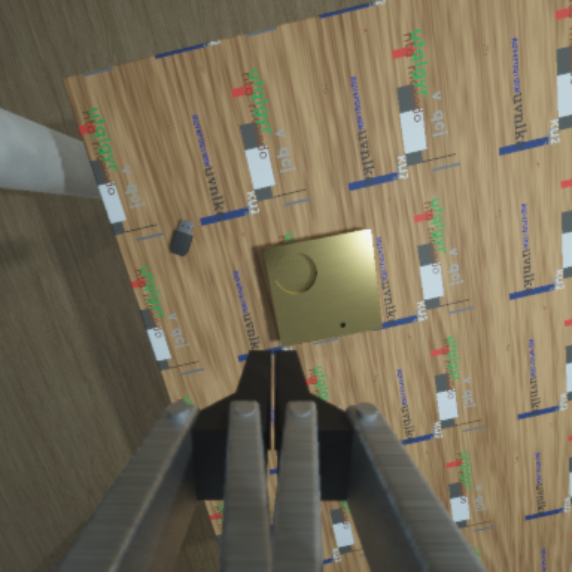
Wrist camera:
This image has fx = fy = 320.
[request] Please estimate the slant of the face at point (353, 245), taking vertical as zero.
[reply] Approximately 90 deg.
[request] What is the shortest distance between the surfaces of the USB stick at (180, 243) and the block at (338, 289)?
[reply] Approximately 2.7in.
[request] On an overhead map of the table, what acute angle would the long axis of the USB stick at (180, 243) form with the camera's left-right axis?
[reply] Approximately 69 deg.
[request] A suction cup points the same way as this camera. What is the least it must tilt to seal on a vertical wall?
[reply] Approximately 77 deg.
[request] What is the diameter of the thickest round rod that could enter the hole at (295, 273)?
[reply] Approximately 1.6in.
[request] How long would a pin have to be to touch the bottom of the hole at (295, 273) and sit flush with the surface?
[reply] Approximately 0.4in.
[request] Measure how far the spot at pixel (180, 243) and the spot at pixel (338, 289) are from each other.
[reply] Approximately 6.4in.
